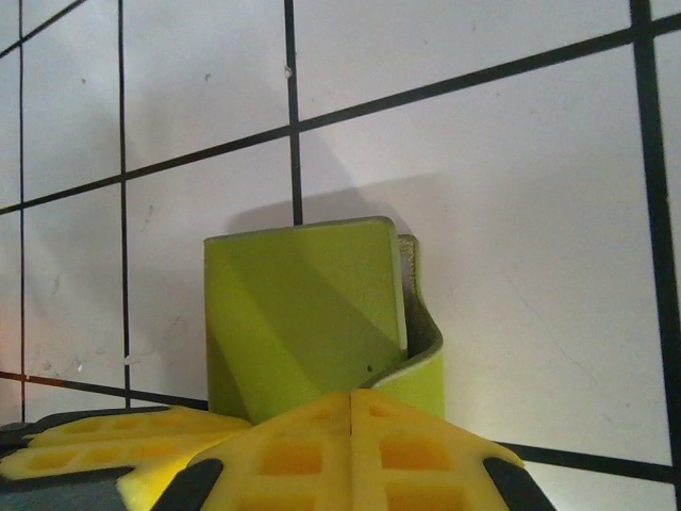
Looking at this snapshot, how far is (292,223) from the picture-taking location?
146 mm

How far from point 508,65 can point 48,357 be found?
25.6cm

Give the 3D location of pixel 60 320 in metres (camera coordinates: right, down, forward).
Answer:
(-0.149, 0.032, 0.222)

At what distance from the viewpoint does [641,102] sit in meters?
0.096

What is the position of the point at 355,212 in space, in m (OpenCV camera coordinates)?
(0.005, -0.015, 0.133)

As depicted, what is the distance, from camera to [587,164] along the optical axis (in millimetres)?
101

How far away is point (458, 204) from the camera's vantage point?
117 mm

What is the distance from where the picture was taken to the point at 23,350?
0.791 feet

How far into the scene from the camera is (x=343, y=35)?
0.137 m

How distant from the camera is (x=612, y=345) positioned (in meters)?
0.098

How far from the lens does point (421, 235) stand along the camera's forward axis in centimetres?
12.2

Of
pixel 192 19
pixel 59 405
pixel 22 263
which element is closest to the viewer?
pixel 192 19

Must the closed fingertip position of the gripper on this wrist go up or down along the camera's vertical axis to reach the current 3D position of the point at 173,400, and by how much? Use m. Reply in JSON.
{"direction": "down", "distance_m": 0.025}

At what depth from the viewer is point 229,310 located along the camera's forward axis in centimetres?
13.2

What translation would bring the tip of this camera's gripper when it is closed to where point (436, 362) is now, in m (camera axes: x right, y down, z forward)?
(0.023, -0.008, 0.014)

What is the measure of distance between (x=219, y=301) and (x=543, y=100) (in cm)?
10.9

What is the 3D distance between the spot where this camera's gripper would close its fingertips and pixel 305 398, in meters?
0.027

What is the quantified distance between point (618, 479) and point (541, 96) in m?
0.094

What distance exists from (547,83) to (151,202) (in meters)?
0.158

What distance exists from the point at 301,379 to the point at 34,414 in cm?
20.5

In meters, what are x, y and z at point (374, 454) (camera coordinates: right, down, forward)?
(0.005, 0.030, 0.066)

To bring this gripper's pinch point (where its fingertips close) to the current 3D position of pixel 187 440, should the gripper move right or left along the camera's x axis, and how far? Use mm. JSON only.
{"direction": "left", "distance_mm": 44}

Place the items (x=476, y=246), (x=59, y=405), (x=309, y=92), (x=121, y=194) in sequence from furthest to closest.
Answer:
1. (x=59, y=405)
2. (x=121, y=194)
3. (x=309, y=92)
4. (x=476, y=246)

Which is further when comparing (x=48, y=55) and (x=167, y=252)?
(x=48, y=55)

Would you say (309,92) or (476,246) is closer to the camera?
(476,246)

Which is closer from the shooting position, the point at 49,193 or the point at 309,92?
the point at 309,92

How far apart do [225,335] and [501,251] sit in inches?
3.42
